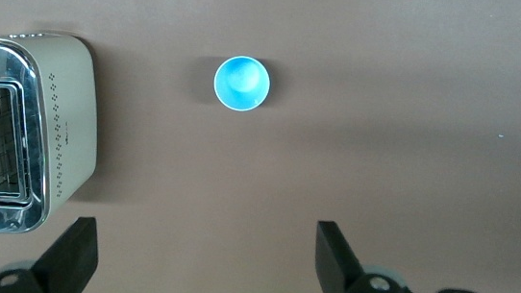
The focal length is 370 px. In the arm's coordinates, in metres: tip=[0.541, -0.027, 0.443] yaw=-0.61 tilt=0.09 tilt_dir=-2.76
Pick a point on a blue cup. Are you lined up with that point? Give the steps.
Blue cup: at (241, 79)
Where the gripper would land: (238, 94)
Error right in the picture ~ 0.006 m
Error up in the picture ~ 0.023 m
Picture right, in the arm's axes = (cos(yaw), sin(yaw)) = (cos(-0.61), sin(-0.61)) = (0.820, -0.573)
Picture up, in the arm's axes = (-sin(yaw), cos(yaw)) = (0.573, 0.820)
Move = error right * picture right + error up * picture up = 0.006 * (0.820, -0.573) + 0.023 * (0.573, 0.820) = (0.018, 0.015) m
Goal = tip + move = (0.541, -0.027) + (0.018, 0.015) = (0.559, -0.012) m
Distance to move = sqrt(0.018**2 + 0.015**2) = 0.023 m
Lined up (within 0.02 m)? 0.023 >= 0.02, so no
